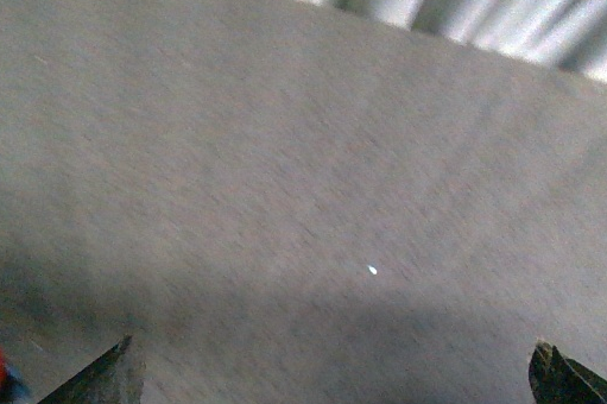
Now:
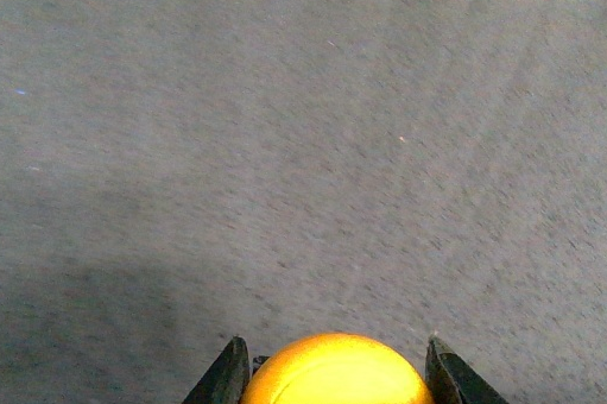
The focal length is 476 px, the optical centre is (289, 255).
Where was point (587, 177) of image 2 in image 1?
[543, 192]
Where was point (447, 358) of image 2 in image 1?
on the gripper
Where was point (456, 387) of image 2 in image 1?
on the gripper
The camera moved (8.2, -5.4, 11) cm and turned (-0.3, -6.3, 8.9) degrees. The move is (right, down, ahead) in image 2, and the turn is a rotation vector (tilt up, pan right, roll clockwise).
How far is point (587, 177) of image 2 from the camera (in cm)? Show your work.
In image 1: (543, 192)
Lens distortion: small
Corrected for the turn = (543, 192) rotated by (0.3, 6.3, -8.9) degrees = (600, 140)
Shift in y = 140 - 177 = -37 px
Pixels from centre = 140 - 255 = -115 px
Depth = (focal length × move down - pixels from centre × move ahead) / shift = (476 × (-5.4) - (-115) × 11) / (-37) = (-2570.4 - (-1265)) / (-37) = -1305.4 / (-37) = 35.3 cm
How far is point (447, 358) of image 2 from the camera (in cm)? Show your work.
In image 1: it moves with the camera, so can't triangulate
Depth ≈ 9.1 cm
